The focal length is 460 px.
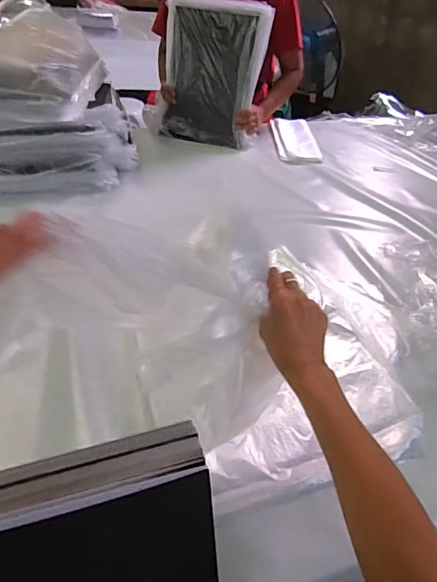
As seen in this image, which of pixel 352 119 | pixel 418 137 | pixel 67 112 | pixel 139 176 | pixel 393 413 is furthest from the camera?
pixel 352 119

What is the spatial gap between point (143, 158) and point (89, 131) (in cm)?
26.0

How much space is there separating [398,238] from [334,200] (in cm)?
20.3

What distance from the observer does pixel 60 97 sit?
0.98 meters

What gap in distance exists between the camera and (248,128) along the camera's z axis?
136.4 centimetres

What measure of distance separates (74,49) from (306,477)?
3.893 feet

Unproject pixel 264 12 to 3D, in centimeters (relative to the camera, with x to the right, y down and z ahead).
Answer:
(13.1, -79.2, 119.9)

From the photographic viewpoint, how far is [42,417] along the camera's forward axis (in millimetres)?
591

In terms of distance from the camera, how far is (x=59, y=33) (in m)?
1.20

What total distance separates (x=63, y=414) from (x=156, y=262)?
0.31m

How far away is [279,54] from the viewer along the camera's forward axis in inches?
57.67

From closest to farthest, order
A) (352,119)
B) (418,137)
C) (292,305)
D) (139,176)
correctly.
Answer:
(292,305) → (139,176) → (418,137) → (352,119)

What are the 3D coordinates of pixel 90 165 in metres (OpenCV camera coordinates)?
(-0.300, -0.296, 1.067)

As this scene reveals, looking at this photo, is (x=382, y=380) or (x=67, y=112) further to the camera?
(x=67, y=112)

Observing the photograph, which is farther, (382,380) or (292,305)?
(382,380)

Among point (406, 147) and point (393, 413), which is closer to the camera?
point (393, 413)

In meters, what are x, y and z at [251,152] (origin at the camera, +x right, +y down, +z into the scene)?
(0.099, -0.410, 1.308)

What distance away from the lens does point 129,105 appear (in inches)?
87.45

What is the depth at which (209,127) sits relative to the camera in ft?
4.47

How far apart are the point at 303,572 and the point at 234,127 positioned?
45.43 inches

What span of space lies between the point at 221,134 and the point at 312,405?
1.09 meters

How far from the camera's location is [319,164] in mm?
1280

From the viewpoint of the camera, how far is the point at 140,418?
638 mm
